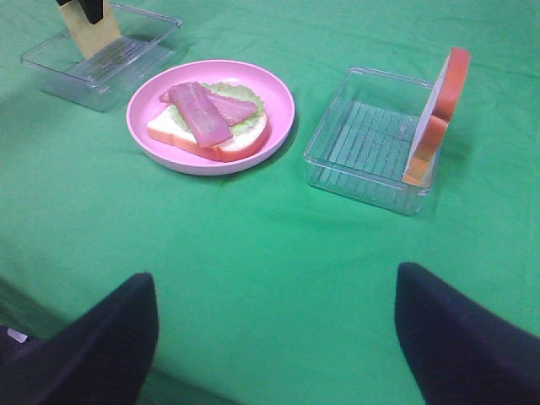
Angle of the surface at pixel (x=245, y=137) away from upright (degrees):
85
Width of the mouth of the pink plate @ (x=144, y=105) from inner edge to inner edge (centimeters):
19.9
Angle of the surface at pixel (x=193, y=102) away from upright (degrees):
89
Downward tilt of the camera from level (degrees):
51
